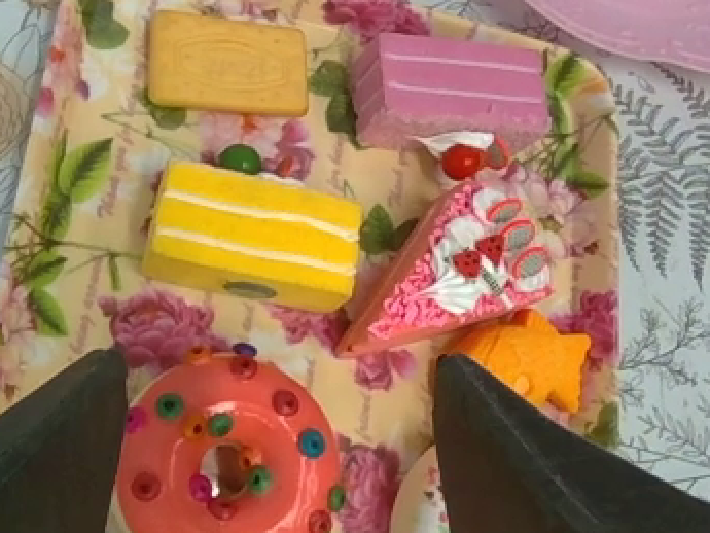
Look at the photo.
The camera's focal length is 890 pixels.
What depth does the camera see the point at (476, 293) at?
28.3 cm
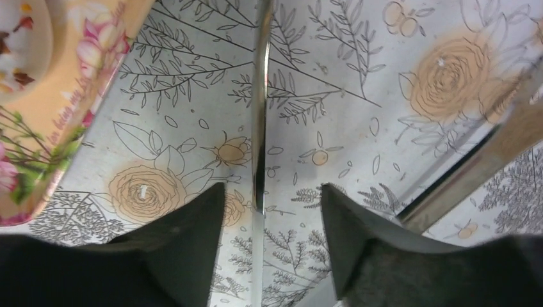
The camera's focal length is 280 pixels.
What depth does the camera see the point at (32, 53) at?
9.3 cm
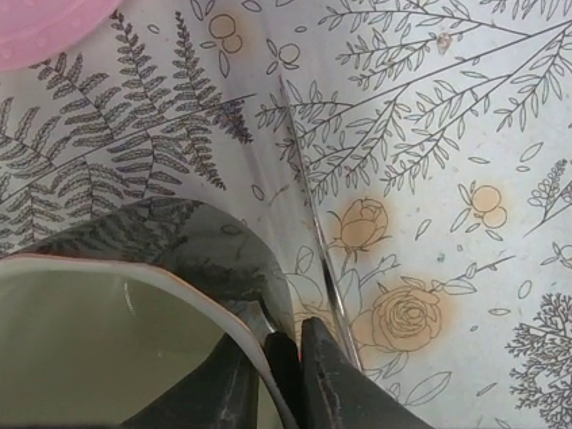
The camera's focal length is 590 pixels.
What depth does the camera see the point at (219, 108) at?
20.7 cm
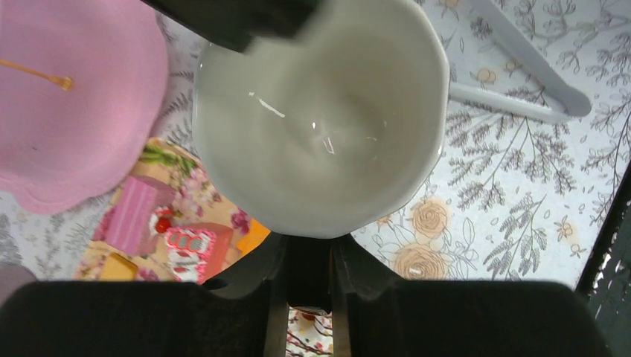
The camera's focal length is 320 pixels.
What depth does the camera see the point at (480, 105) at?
24.9 cm
